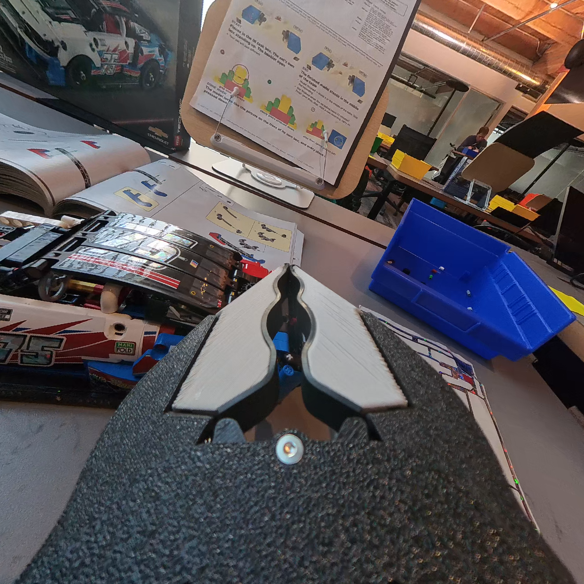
The blue bin @ column 467, row 284 appears at a camera distance of 0.525 meters.
The distance from the camera to the stand @ column 272, row 163 is 0.433 meters.
The depth of the sticker sheet @ column 455, row 373 is 0.284 meters.
Along the camera's viewing axis, the open instruction booklet @ column 177, row 202 is 0.315 meters out.
Of the two, the surface at column 521, row 0 and the surface at column 10, row 207, the farther is the surface at column 521, row 0.
The surface at column 498, row 169 sits 1.502 meters from the camera.
